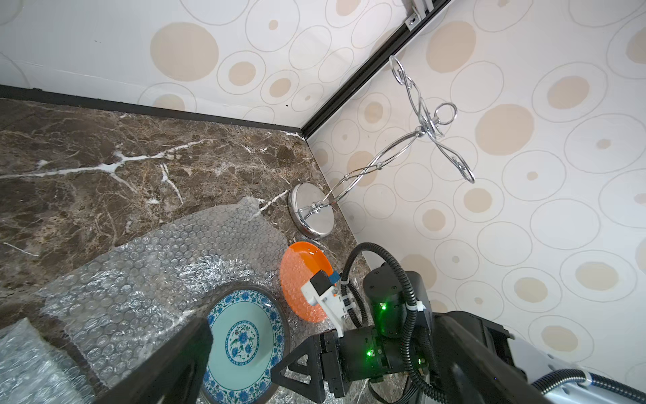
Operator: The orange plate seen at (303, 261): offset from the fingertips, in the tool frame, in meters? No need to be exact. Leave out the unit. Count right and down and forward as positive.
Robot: -0.03, 0.24, 0.31
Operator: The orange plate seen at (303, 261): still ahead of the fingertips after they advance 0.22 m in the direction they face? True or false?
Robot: true
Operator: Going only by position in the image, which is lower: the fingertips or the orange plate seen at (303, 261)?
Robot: the fingertips
